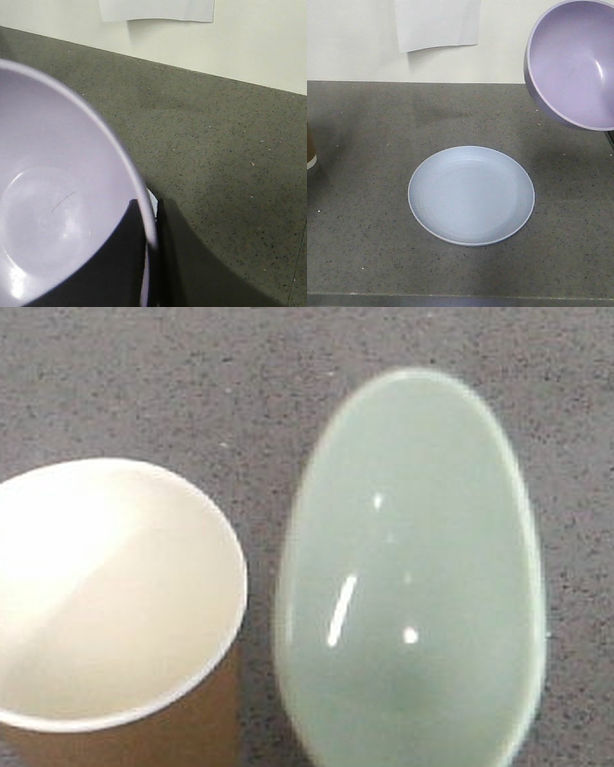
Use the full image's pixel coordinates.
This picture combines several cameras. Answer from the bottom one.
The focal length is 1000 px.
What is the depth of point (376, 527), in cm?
12.5
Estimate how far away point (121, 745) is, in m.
0.264
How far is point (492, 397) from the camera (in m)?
0.497
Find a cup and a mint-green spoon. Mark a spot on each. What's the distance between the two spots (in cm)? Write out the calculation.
Cup: at (94, 643), depth ≈ 33.5 cm
Mint-green spoon: at (413, 625), depth ≈ 12.5 cm
Gap in the image plane ≈ 10.4 cm
Depth gap = 33.5 − 12.5 = 21.0 cm
Total distance = √(gap in the image plane² + depth gap²) = √(10.4² + 21.0²) = 23.4 cm
